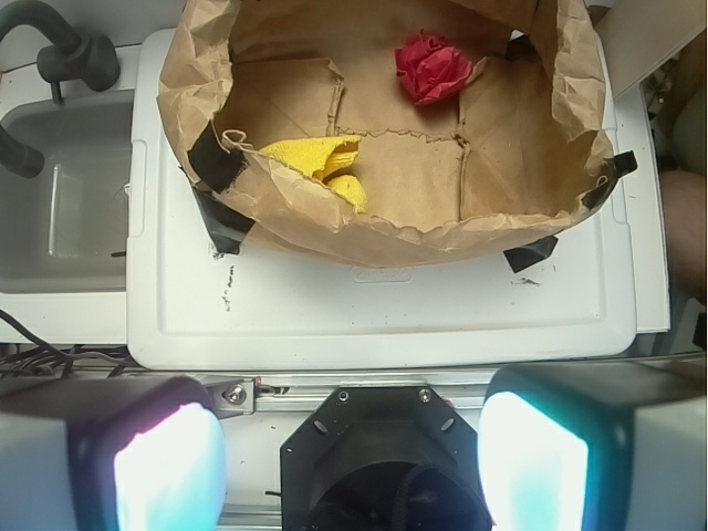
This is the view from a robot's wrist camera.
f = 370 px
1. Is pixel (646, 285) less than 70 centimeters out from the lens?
yes
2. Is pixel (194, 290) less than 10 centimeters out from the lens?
no
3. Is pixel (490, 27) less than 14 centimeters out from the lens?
no
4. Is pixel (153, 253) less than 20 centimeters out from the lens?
no
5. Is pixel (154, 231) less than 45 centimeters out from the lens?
yes
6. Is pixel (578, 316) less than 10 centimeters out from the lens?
no
